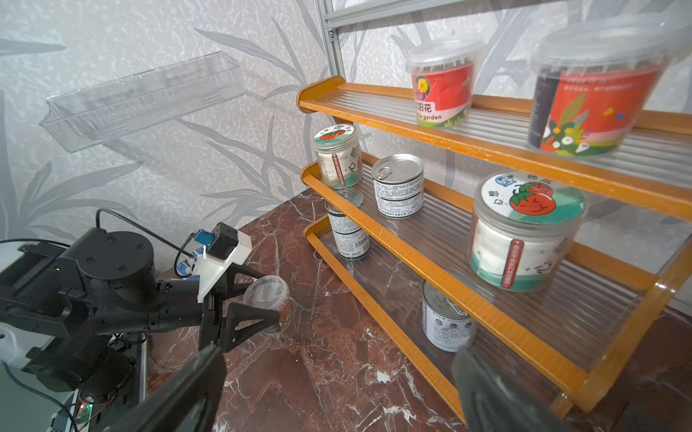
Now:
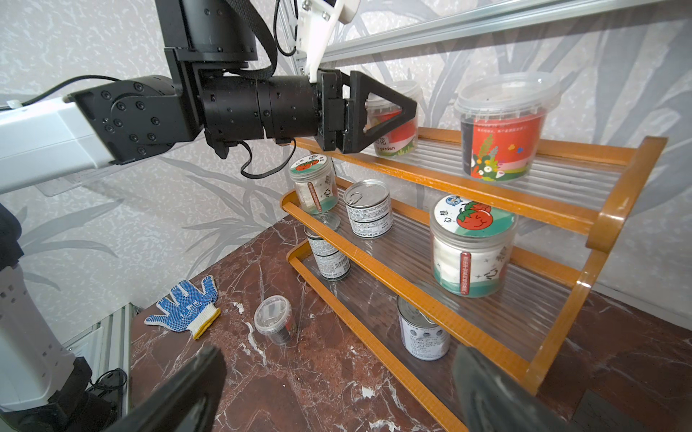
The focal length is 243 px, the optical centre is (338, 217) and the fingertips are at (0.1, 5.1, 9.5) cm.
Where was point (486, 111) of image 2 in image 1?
[584, 61]
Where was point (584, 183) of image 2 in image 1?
out of view
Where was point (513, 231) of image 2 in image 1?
[580, 221]
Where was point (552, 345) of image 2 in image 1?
[618, 356]
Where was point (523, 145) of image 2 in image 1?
[625, 110]
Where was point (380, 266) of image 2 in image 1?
[407, 249]
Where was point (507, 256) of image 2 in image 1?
[565, 249]
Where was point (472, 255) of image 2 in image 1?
[525, 244]
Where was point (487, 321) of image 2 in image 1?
[530, 319]
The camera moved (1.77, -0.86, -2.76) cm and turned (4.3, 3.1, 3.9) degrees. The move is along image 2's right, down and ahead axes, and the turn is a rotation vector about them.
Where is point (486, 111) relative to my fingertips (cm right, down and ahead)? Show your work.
In image 1: (584, 61)
Lens distortion: small
With the camera's turn undone = (584, 61) rotated by (-4.3, -3.1, -3.9) degrees = (540, 78)
Disparity in x = 540 − 486 = 54 px
Pixels from centre = 540 − 338 = 202 px
Depth = (focal length × move right − pixels from centre × move ahead) / disparity = (243 × 1.77 − 202 × (-2.76)) / 54 = (430.11 − (-557.52)) / 54 = 987.63 / 54 = 18.3 cm
Right of the camera ≈ 11.2 cm
Down from the camera ≈ -7.4 cm
Offset = (right, down, depth) − fingertips = (11.2, -7.4, 18.3) − (0.1, 5.1, 9.5) = (11.1, -12.5, 8.8) cm
Is that point where the fingertips would close? no
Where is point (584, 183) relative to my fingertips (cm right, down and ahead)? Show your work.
In image 1: out of view, so can't triangulate
Depth by eye ≈ 18.6 cm
Right of the camera = (x − centre x) × depth / focal length = (584 − 338) × 18.6 / 243 = 18.8 cm
Down from the camera = (y − centre y) × depth / focal length = (183 − 217) × 18.6 / 243 = -2.6 cm
Offset = (right, down, depth) − fingertips = (18.8, -2.6, 18.6) − (0.1, 5.1, 9.5) = (18.7, -7.7, 9.1) cm
Is that point where the fingertips would close? no
